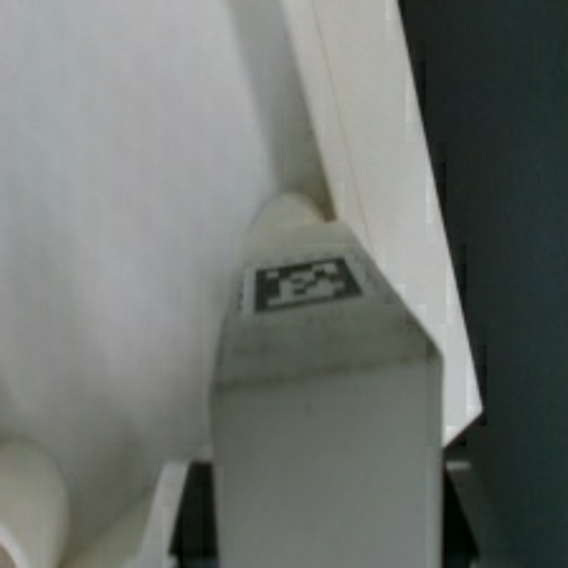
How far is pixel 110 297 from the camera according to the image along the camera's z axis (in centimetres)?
14.3

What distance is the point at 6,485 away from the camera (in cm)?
13.5

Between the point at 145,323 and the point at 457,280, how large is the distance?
4.57 inches

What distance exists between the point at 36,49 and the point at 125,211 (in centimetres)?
3.9

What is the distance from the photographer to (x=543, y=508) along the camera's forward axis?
0.560 feet

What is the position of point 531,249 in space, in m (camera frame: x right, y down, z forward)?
(0.092, -0.006, 0.151)

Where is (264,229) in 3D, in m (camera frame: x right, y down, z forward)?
(-0.007, -0.009, 0.128)

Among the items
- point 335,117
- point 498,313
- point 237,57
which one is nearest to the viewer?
point 335,117

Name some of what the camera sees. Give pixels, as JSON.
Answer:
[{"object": "leg", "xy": [320, 406]}]

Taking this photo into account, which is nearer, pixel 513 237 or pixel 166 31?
pixel 166 31

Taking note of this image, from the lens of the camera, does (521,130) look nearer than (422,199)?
No

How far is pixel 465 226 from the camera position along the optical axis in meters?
0.149

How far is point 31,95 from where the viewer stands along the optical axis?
0.427 ft

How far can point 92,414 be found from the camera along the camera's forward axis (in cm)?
15.0

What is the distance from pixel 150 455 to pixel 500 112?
147 millimetres

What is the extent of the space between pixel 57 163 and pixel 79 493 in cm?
7.2

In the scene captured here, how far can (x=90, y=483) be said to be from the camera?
15.5cm

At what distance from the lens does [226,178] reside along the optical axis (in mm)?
138
